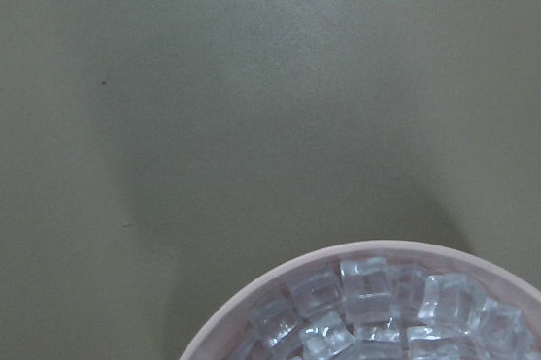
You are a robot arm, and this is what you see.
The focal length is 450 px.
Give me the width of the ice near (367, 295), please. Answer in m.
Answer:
Probably around 0.022 metres.
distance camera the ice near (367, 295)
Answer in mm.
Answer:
The depth is 213 millimetres.
